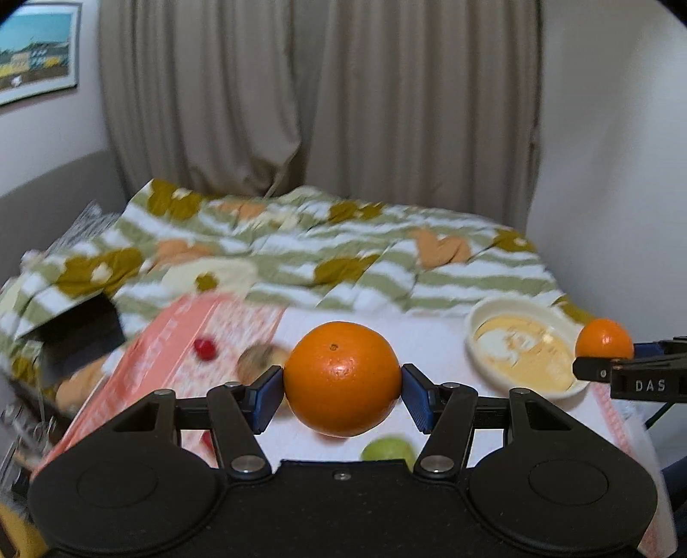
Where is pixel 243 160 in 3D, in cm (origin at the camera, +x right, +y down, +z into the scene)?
(-46.3, -64.8, 134.2)

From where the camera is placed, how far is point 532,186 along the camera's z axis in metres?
1.222

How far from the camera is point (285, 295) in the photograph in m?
0.819

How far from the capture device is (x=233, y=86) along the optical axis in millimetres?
1124

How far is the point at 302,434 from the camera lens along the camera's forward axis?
308 mm

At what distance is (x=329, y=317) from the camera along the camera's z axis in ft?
1.536

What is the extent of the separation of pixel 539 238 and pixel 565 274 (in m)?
0.265

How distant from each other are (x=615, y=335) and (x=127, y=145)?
191.9 centimetres

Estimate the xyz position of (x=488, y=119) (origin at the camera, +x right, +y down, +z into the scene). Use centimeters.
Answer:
(66.9, -82.9, 119.6)

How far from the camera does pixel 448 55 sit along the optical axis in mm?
1031

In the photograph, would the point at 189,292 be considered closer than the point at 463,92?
Yes

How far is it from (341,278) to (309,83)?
0.963m

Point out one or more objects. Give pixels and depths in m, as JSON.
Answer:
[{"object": "white cloth", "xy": [430, 339], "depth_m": 0.428}, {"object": "cream plate", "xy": [481, 318], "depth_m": 0.437}]

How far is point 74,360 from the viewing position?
60.2cm

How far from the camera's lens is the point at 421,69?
107.5cm

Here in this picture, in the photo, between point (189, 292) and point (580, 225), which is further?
point (580, 225)

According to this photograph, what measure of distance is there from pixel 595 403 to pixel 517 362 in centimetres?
13.4

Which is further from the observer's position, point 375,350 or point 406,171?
point 406,171
